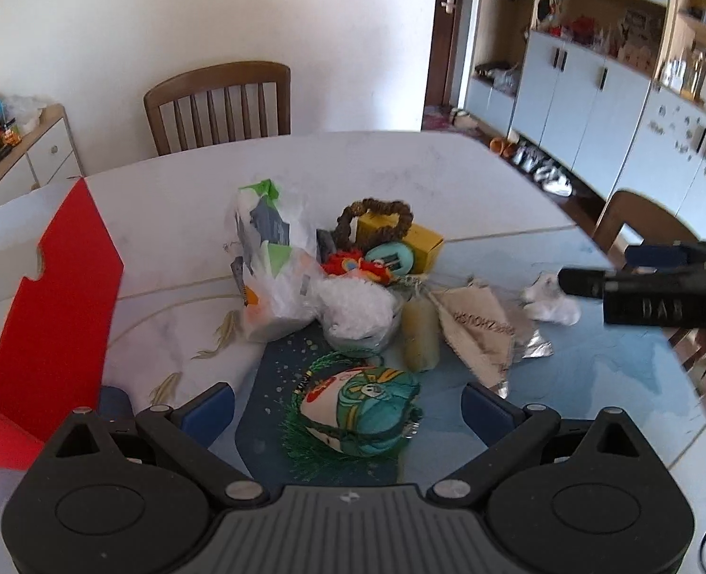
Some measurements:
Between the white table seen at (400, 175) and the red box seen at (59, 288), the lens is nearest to the red box.
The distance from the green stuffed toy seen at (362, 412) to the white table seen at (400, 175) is 13.5 inches.
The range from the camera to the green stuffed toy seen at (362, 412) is 6.1 inches.
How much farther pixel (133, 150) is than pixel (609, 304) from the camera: 33.3 inches.
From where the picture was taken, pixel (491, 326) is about 8.5 inches away.
